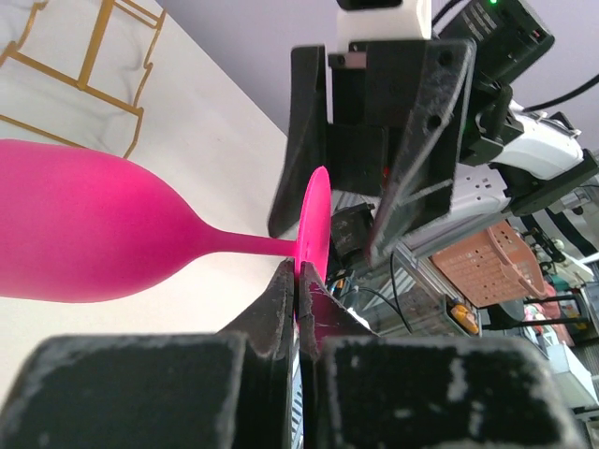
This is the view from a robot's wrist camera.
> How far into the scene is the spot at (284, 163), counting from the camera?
I'd say 0.221 m.
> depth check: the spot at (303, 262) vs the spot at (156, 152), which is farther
It would be the spot at (156, 152).
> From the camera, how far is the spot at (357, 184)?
It's about 0.257 m away.
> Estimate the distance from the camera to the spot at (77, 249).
The depth is 0.129 m.
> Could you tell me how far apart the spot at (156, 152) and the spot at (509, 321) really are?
About 1.885 m apart.
